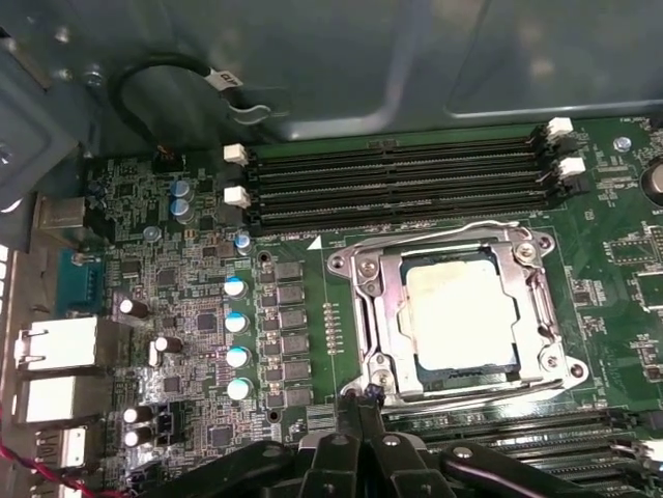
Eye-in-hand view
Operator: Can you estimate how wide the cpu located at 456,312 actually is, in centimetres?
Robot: 5.0 centimetres
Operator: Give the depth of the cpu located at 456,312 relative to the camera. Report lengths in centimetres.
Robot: 17.0 centimetres
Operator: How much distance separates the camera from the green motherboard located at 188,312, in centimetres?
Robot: 17.7 centimetres
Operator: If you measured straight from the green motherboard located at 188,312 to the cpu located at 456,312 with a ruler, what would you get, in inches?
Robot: 4.5 inches
